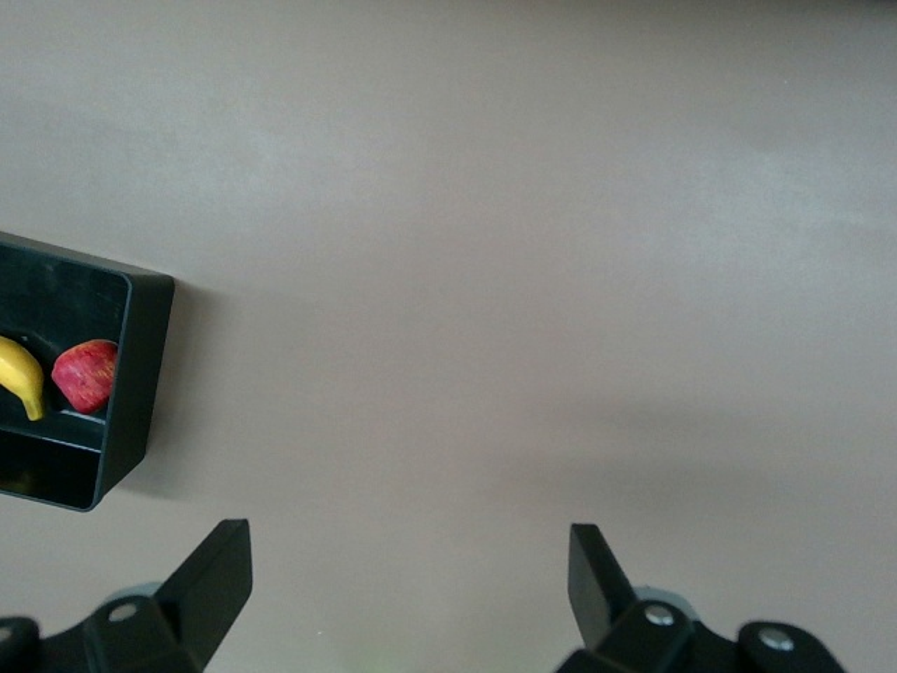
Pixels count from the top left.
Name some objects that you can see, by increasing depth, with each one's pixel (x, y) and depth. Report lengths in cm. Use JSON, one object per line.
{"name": "yellow banana", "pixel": [20, 372], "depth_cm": 56.9}
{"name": "black plastic bin", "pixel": [53, 299], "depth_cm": 58.6}

